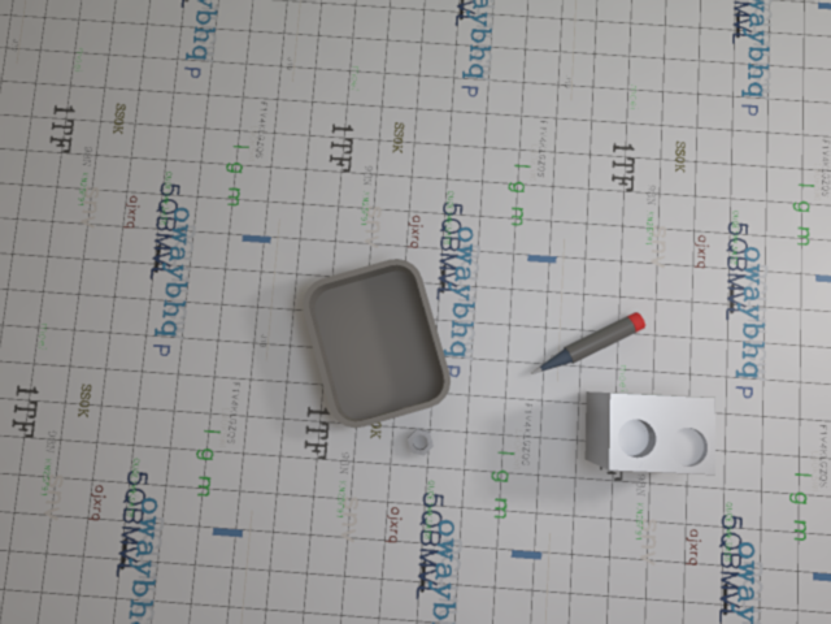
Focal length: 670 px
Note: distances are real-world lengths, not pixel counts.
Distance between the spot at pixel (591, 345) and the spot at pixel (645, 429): 8.1 centimetres
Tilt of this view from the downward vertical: 6 deg
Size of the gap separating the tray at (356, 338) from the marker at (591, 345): 6.8 centimetres
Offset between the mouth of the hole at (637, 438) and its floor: 1.6 centimetres
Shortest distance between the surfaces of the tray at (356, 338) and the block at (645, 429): 11.5 centimetres
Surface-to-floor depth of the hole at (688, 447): 0.7 centimetres
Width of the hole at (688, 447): 2.8 centimetres
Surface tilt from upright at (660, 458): 90 deg
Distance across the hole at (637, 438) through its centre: 2.8 centimetres
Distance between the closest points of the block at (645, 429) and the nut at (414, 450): 12.7 centimetres
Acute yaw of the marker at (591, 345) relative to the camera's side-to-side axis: 26 deg
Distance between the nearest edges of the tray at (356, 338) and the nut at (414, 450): 1.5 centimetres
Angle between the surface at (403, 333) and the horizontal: 0 deg
